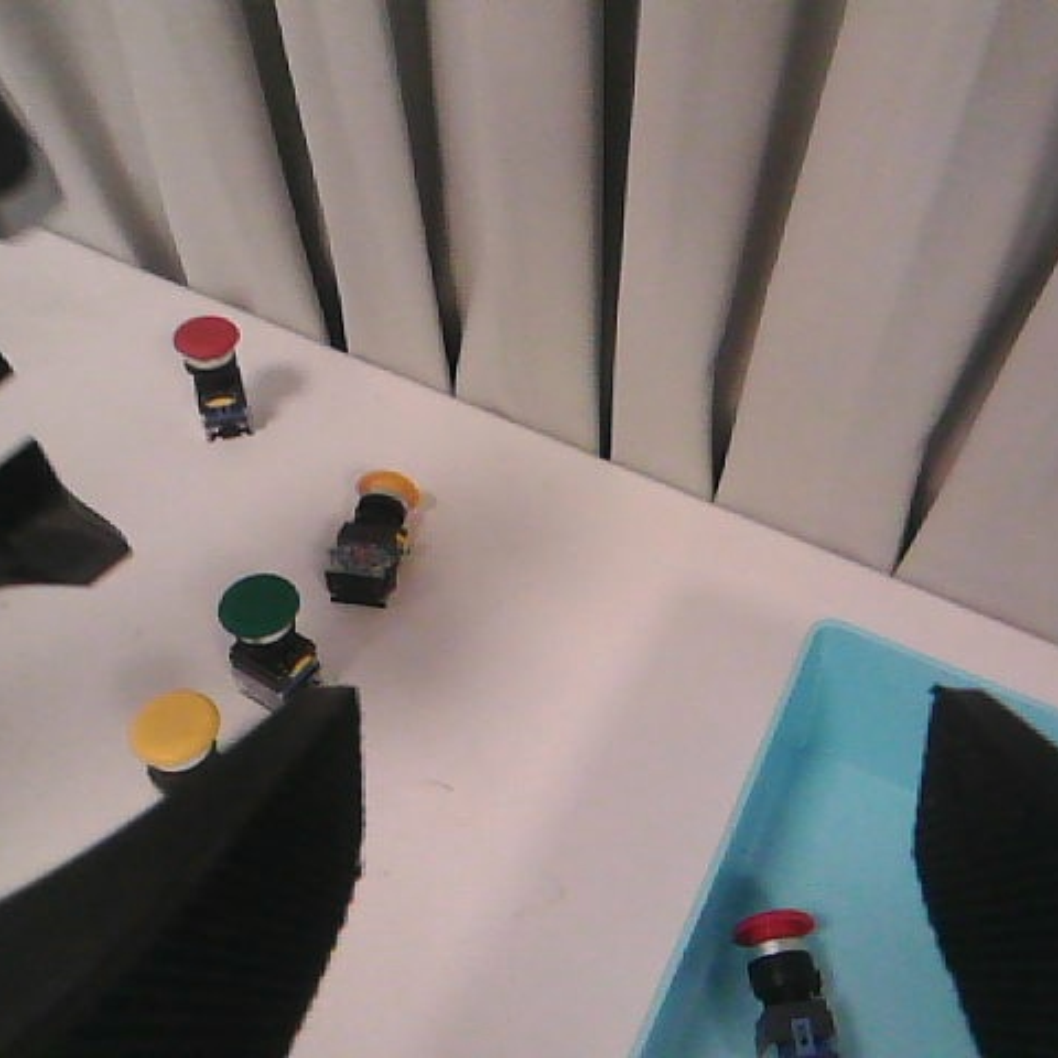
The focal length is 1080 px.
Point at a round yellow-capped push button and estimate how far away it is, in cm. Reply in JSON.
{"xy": [175, 728], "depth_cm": 49.4}
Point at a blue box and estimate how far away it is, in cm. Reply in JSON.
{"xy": [816, 843], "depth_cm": 56.2}
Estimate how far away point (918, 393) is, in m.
0.577
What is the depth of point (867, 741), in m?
0.576
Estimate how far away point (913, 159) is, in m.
0.473
